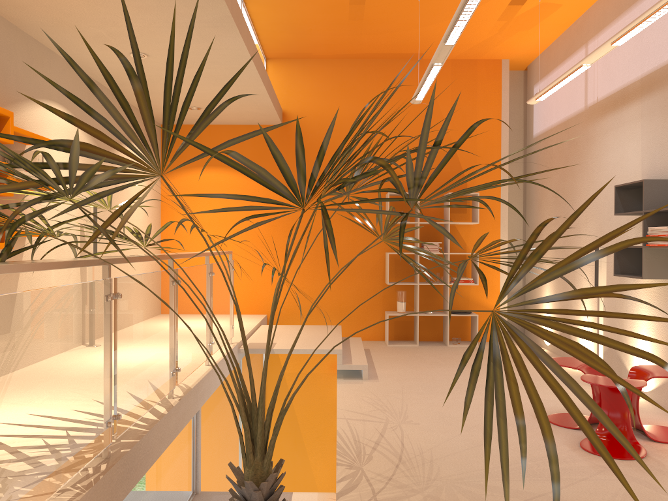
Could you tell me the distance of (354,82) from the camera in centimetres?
789

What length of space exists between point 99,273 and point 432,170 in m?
4.44

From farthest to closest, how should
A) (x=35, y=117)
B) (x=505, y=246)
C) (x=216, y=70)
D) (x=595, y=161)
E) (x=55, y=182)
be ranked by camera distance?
(x=505, y=246), (x=595, y=161), (x=216, y=70), (x=35, y=117), (x=55, y=182)

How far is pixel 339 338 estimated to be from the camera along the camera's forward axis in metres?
6.24

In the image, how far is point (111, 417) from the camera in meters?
2.57

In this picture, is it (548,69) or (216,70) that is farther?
(548,69)

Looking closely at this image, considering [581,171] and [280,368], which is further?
[280,368]

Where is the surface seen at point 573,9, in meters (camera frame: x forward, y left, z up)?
(6.20, -2.57, 2.58)

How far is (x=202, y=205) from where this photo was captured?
26.0ft

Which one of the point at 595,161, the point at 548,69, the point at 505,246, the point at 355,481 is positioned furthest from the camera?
the point at 505,246

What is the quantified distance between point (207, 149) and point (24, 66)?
3770 millimetres

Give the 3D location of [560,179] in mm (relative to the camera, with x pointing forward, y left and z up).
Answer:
(6947, -2715, 858)

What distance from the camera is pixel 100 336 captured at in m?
2.45

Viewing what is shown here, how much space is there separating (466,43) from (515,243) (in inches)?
115

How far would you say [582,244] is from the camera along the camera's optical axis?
6307 mm

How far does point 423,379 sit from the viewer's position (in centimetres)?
565

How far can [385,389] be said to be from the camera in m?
5.26

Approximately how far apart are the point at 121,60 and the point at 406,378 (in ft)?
15.0

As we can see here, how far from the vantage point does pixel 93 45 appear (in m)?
4.77

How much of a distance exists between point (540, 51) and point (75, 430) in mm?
7246

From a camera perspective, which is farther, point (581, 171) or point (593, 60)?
point (581, 171)

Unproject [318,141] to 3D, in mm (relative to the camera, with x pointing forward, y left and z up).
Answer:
(7906, 210, 1484)

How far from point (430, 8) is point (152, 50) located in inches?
118
